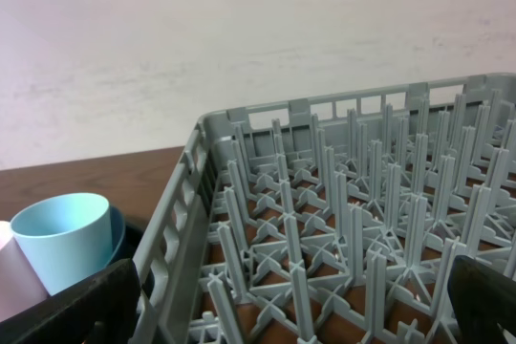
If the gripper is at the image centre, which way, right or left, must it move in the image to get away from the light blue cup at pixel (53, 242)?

right

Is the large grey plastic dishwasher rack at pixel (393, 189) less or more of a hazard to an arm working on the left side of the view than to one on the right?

less

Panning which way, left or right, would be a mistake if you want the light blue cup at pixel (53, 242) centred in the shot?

right

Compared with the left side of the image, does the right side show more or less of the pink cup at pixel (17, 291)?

less

